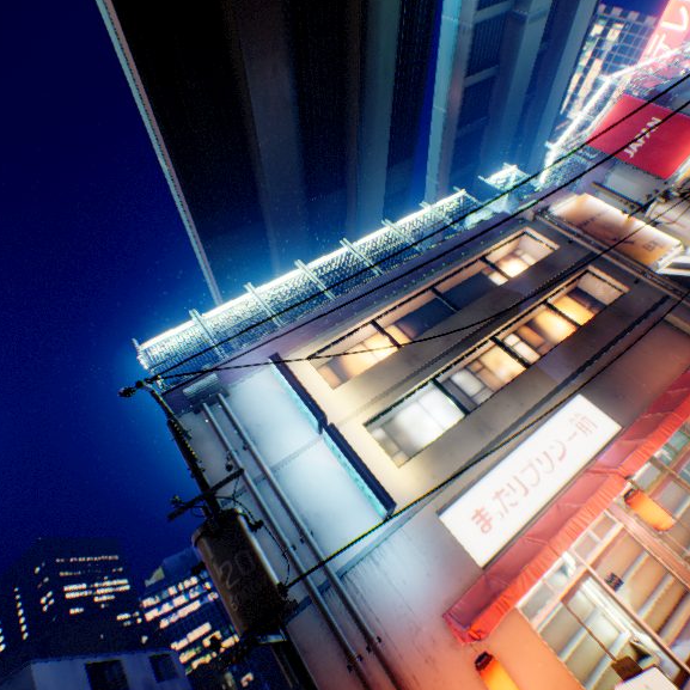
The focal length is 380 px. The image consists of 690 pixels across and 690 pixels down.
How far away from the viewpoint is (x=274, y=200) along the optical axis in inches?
918

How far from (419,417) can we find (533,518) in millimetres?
4084

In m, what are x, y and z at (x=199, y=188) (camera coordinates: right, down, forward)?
(-8.27, -8.85, 21.98)

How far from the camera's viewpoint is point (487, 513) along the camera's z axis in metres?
9.59

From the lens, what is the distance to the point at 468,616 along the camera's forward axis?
7623mm

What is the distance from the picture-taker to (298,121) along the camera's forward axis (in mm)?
21043

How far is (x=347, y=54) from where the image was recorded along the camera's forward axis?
2153 cm

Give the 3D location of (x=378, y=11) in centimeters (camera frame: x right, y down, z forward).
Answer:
(170, -1689, 1988)

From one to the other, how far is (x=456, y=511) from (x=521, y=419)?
3.35 m

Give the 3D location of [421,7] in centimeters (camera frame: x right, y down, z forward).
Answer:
(452, -1990, 2317)

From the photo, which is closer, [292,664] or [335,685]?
[292,664]

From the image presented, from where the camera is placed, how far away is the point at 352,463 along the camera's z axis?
363 inches

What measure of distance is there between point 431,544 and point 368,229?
1001 inches

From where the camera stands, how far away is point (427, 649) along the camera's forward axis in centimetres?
776

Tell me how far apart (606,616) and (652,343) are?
8596 millimetres

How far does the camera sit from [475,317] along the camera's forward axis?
13.3 meters

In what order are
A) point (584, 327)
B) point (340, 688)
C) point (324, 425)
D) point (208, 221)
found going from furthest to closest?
point (208, 221) > point (584, 327) > point (324, 425) > point (340, 688)

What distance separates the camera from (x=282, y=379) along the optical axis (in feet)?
36.3

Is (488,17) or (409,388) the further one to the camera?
(488,17)

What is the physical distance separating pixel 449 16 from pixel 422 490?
29.5 m

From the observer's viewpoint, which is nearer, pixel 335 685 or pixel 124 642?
pixel 335 685

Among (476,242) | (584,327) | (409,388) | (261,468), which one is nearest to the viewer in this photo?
(261,468)

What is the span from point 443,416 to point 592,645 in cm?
662
